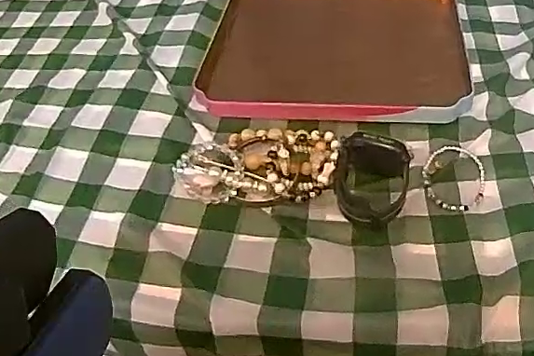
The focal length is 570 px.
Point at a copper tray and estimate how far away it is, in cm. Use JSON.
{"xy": [307, 41], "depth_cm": 59.0}
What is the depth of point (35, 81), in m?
0.53
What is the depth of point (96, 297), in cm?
9.9
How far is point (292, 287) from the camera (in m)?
0.37
